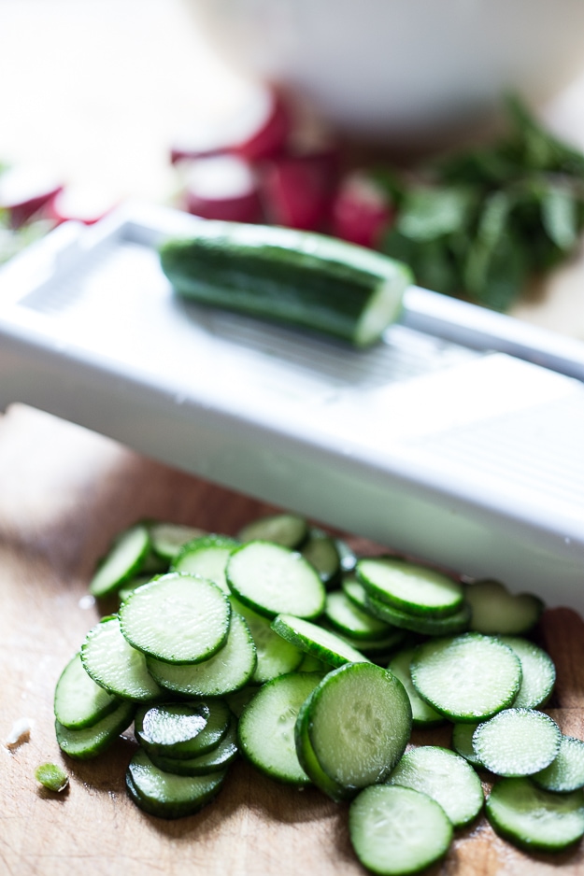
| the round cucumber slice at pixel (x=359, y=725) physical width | 3.4cm |
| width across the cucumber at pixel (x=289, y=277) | 2.9cm |
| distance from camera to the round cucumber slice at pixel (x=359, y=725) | 35.3cm |
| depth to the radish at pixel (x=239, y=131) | 54.2cm |
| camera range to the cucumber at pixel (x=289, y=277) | 43.0cm |
